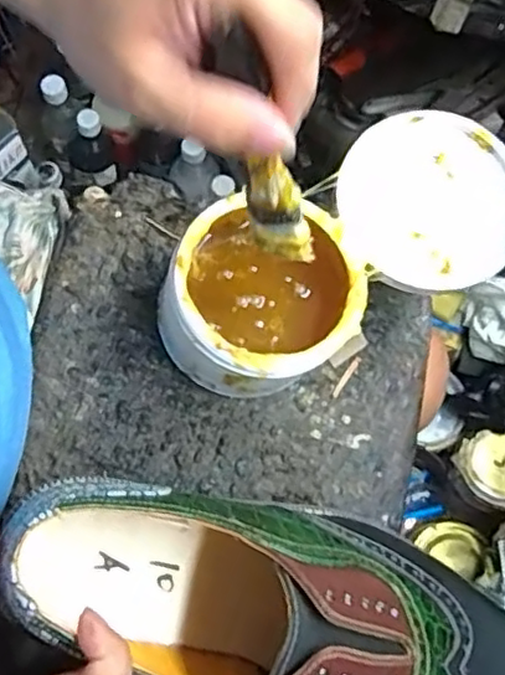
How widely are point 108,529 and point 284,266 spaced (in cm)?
18.2

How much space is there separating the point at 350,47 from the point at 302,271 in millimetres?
440

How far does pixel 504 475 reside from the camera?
844 mm

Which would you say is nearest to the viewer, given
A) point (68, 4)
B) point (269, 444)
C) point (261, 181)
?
point (68, 4)

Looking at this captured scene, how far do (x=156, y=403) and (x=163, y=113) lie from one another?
0.701 feet

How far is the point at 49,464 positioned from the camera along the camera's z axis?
40.0 cm

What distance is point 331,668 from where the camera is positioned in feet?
0.954

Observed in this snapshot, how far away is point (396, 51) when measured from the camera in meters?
0.784

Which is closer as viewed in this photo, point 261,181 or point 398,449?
point 261,181

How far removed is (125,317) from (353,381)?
154 millimetres

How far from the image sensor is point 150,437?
1.377 ft

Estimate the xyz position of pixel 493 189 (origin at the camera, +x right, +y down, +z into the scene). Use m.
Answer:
(0.139, -0.088, 0.425)

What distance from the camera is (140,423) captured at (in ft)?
1.383

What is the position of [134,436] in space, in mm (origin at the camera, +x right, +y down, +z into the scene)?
(-73, 60, 418)

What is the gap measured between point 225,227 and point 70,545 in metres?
0.202

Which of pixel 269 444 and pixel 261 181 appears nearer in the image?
pixel 261 181

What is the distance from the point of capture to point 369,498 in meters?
0.448

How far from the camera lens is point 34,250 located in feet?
1.469

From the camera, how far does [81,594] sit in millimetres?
344

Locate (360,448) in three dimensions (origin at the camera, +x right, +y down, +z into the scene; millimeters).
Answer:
(66, 70, 455)

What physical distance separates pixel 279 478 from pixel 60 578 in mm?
148

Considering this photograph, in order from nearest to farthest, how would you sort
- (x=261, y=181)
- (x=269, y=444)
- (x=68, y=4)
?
1. (x=68, y=4)
2. (x=261, y=181)
3. (x=269, y=444)
